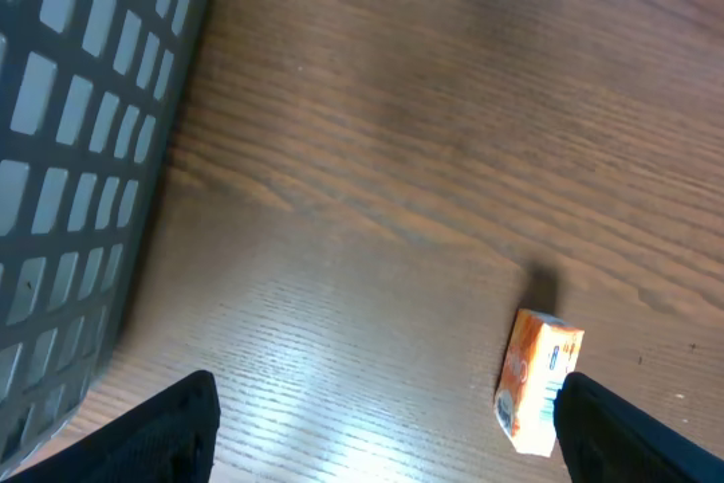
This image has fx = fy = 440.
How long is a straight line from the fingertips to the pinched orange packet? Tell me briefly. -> 176 mm from the fingertips.
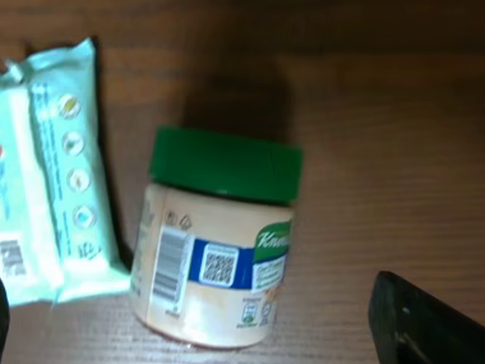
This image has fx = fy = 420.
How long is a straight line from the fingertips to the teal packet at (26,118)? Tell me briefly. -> 150 mm from the fingertips.
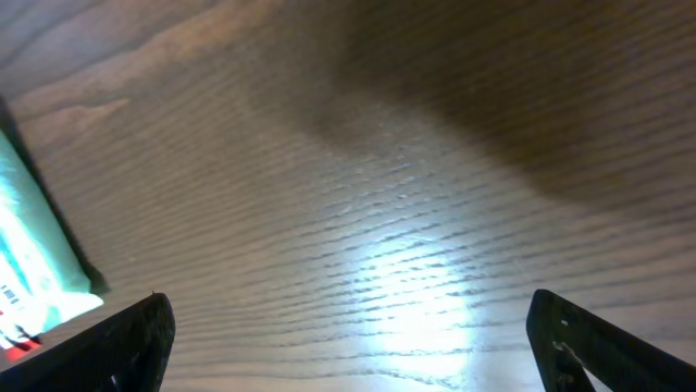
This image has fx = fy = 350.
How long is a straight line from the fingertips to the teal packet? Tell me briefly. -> 215 mm from the fingertips.
